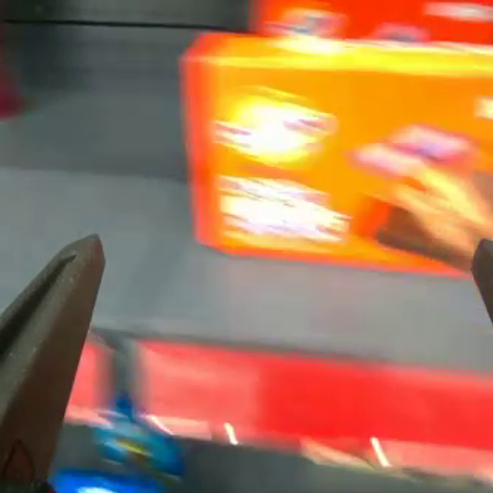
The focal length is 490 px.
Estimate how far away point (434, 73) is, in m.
0.20
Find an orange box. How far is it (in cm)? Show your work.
Position in the image: (383, 154)
Edges: (418, 271), (429, 44)
Apparent size = √((429 - 418)² + (271 - 44)²) = 227 px
Actual size ≈ 10.9 cm
Distance = focal length · actual size / apparent size = 490 · 10.9 / 227 = 23.5 cm
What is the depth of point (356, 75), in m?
0.20
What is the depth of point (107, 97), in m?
0.45
